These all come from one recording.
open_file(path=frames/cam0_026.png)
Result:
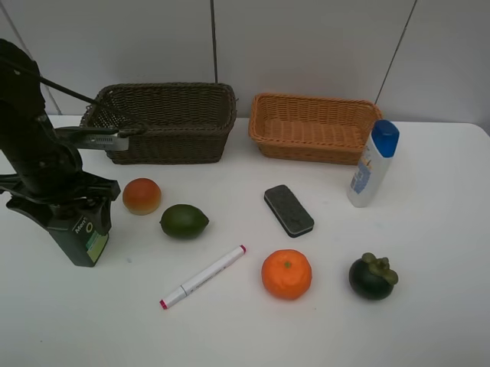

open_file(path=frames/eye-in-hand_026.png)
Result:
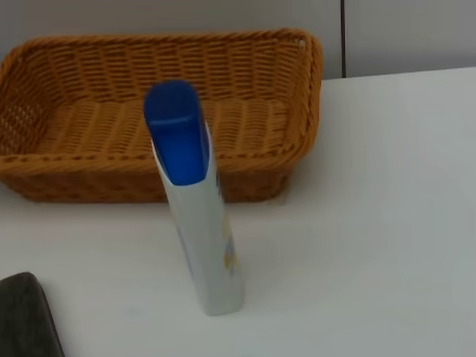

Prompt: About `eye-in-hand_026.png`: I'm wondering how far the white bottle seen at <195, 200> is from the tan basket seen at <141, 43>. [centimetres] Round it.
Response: 30

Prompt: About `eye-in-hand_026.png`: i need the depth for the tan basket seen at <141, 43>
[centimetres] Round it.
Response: 62

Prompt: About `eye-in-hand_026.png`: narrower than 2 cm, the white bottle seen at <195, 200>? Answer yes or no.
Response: No.

